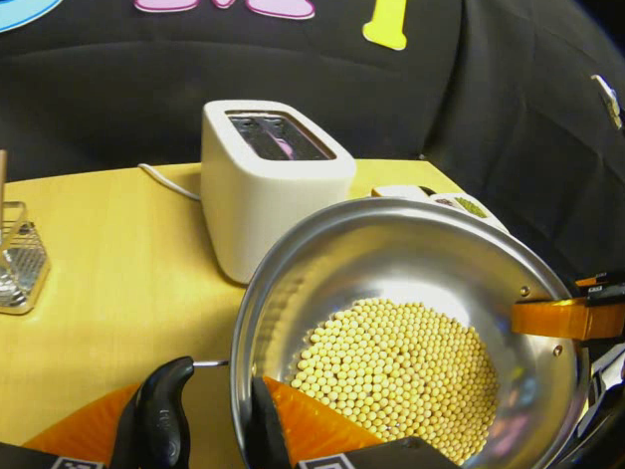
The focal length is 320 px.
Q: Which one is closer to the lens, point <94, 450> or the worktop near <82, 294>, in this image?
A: point <94, 450>
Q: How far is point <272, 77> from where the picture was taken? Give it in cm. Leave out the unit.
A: 61.3
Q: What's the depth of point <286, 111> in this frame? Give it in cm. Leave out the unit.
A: 39.5
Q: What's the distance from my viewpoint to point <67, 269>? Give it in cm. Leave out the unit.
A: 30.0
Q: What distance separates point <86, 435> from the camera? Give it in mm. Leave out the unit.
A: 65
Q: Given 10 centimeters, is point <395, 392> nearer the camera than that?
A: no
